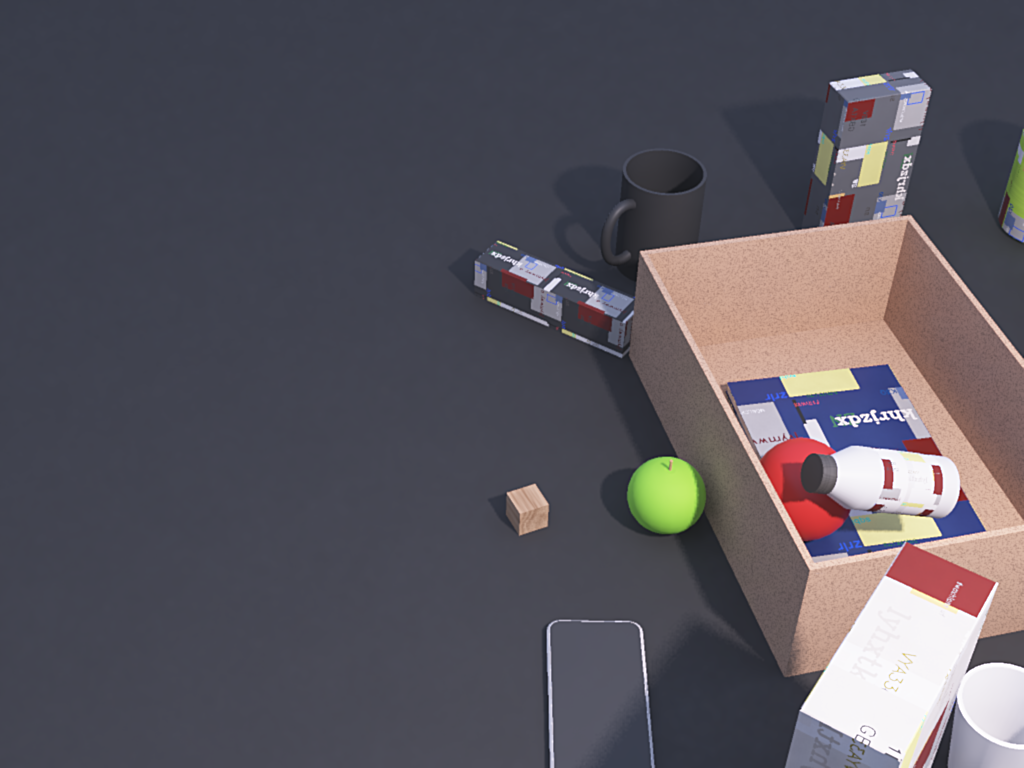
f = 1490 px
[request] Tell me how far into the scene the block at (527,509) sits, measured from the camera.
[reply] 3.9 feet
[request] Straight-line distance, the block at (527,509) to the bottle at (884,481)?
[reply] 0.9 feet
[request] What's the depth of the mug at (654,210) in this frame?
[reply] 4.6 feet
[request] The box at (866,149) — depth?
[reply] 4.7 feet
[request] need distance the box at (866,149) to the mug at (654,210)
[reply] 0.7 feet
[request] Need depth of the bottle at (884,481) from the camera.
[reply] 3.6 feet
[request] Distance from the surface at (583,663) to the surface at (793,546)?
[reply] 0.6 feet
